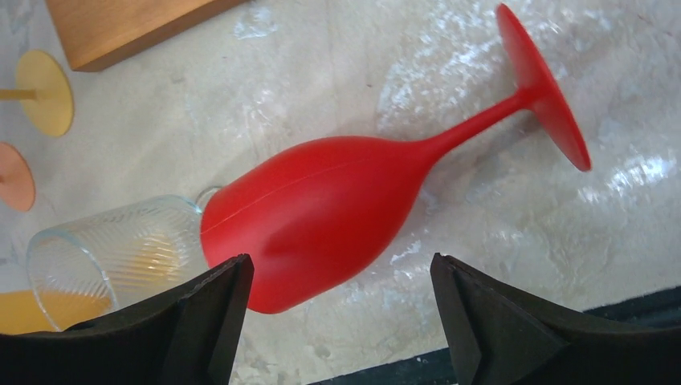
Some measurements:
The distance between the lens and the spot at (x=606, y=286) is 0.18 meters.
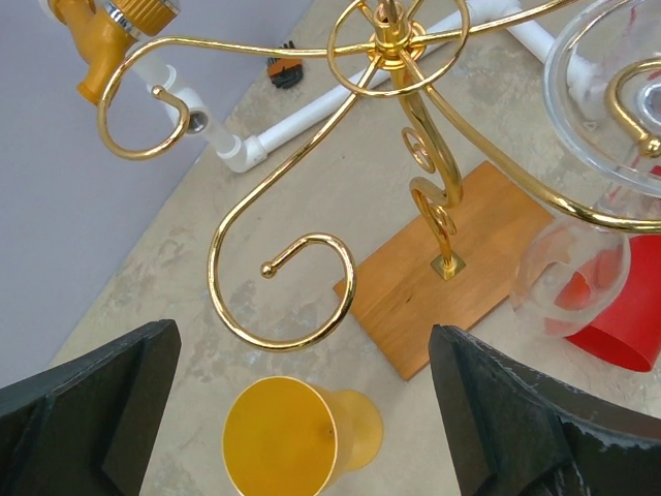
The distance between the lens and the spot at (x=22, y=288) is 0.50 meters.
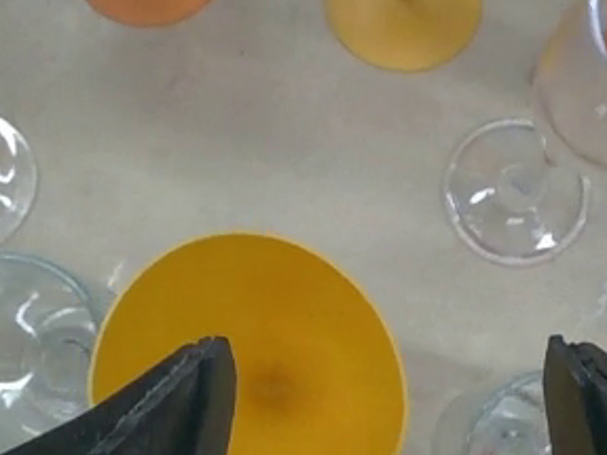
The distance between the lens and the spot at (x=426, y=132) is 0.42 meters.
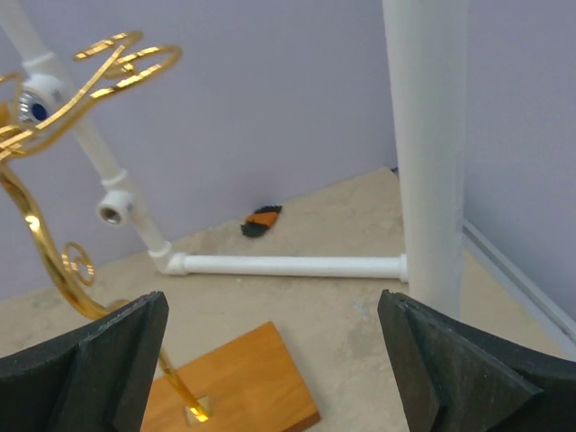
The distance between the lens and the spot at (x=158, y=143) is 0.56 meters.
